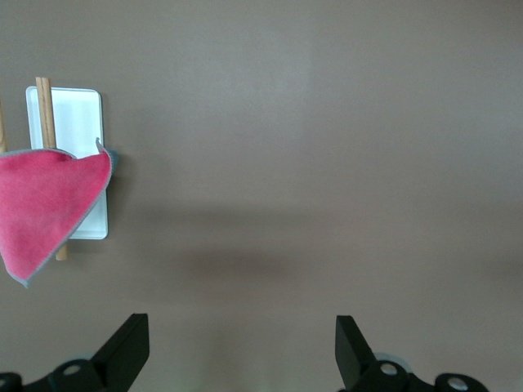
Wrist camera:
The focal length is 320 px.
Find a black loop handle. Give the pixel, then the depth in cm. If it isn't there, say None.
None
Do you have the towel in sight?
yes
